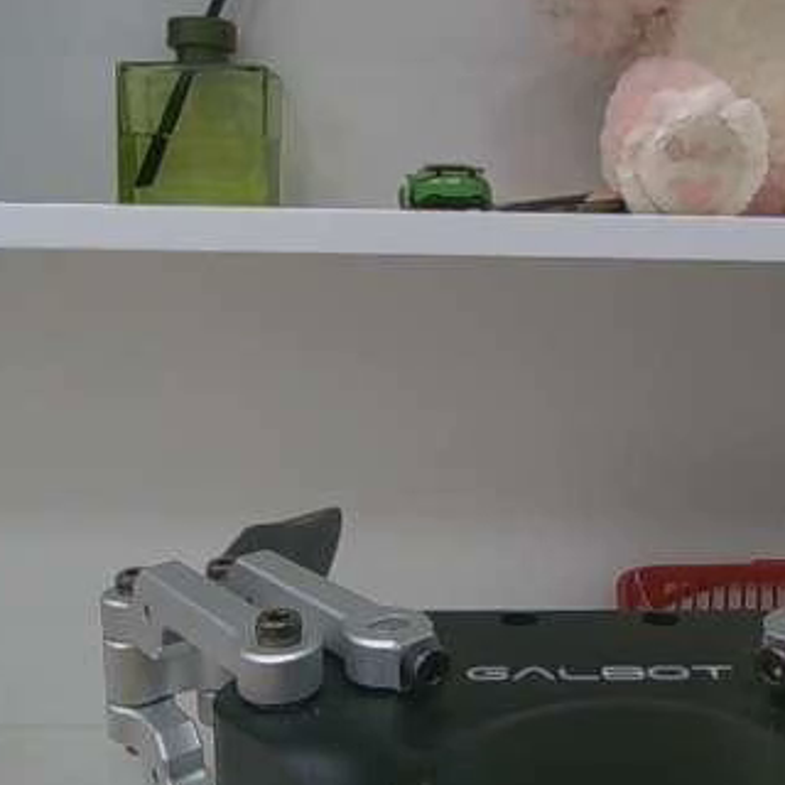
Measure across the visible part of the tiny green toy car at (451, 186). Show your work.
Actual size ≈ 4.1 cm
Endpoints: (403, 186), (489, 186)
Apparent size = 489 − 403 = 86 px
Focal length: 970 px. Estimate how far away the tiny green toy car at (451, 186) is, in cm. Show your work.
Depth = focal length × actual size / apparent size = 970 × 4.1 / 86 = 46.2 cm
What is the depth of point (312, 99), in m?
0.62
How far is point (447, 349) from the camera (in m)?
0.63
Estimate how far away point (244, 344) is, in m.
0.63
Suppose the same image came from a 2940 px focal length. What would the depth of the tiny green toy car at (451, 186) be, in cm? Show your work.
Depth = focal length × actual size / apparent size = 2940 × 4.1 / 86 = 140.2 cm
